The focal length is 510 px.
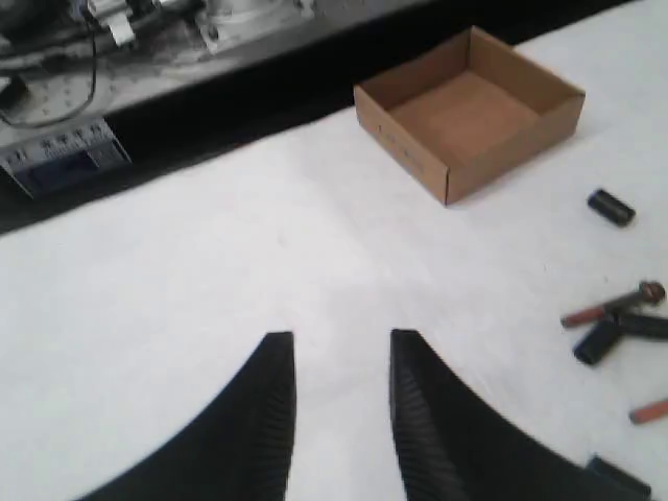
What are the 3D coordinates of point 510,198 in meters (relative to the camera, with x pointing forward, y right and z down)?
(0.461, 0.157, -0.026)

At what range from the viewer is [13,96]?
57.3 centimetres

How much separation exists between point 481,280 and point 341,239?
0.126 metres

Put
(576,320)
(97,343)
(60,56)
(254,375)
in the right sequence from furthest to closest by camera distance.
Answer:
(60,56) → (97,343) → (576,320) → (254,375)

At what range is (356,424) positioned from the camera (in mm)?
365

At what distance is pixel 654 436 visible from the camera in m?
0.331

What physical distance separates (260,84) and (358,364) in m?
0.342

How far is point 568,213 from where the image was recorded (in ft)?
1.451

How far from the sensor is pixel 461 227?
1.481 feet

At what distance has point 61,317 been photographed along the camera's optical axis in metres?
0.460

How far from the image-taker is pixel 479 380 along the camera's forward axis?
1.214 ft

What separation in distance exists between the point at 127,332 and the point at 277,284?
0.433 feet

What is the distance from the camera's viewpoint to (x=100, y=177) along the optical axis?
0.602 meters

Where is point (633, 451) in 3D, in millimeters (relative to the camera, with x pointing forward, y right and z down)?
(329, 189, 141)

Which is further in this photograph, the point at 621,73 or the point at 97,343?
the point at 621,73

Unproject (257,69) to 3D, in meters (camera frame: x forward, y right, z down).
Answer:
(0.566, -0.085, -0.174)

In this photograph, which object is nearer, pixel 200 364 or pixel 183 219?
pixel 200 364

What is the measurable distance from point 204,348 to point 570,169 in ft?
1.171

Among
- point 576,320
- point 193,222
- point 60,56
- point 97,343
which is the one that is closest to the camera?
point 576,320

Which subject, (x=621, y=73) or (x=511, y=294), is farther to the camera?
(x=621, y=73)

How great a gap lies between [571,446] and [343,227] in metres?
0.244

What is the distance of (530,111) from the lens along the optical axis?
51.8 cm

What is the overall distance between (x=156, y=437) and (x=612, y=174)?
1.423 feet
